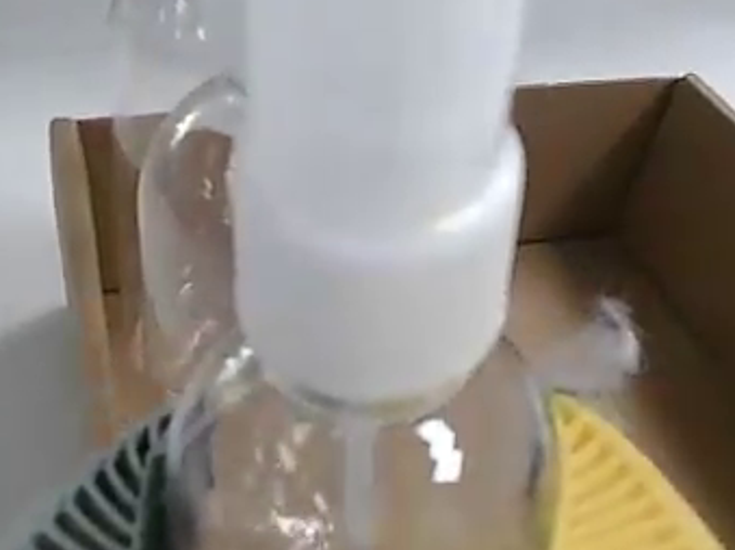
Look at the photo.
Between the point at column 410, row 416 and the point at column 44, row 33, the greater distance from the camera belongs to the point at column 44, row 33.
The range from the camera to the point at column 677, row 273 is 0.27 metres.
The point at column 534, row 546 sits 0.10 metres from the camera.
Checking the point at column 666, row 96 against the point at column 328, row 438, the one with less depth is the point at column 328, row 438.
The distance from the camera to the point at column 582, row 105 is 0.26 metres.
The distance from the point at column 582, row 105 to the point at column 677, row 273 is 0.05 metres.
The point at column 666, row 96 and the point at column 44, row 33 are 0.23 metres apart.
